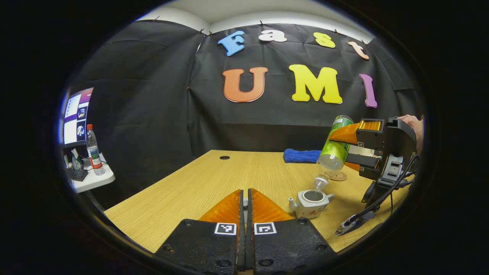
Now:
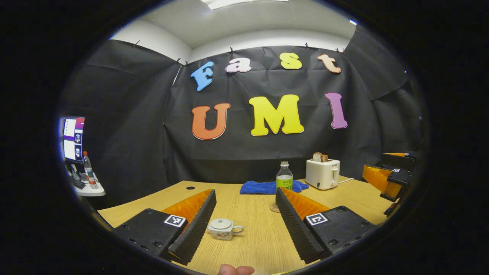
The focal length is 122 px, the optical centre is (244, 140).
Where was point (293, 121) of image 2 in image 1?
[333, 92]
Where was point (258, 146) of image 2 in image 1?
[299, 112]
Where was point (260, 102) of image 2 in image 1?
[300, 69]
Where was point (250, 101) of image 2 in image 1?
[290, 67]
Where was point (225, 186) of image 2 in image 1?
[263, 155]
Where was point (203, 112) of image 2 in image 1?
[237, 75]
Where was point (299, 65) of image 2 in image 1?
[333, 45]
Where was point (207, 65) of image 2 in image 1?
[236, 34]
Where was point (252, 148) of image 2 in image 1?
[293, 112]
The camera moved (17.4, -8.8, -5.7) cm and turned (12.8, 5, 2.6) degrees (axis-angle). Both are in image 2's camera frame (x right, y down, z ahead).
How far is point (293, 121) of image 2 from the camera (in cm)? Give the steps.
In image 1: (333, 92)
Lens distortion: too large to triangulate
Depth ≈ 71.7 cm
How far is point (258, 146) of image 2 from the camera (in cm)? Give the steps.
In image 1: (299, 112)
Lens distortion: too large to triangulate
Depth ≈ 75.2 cm
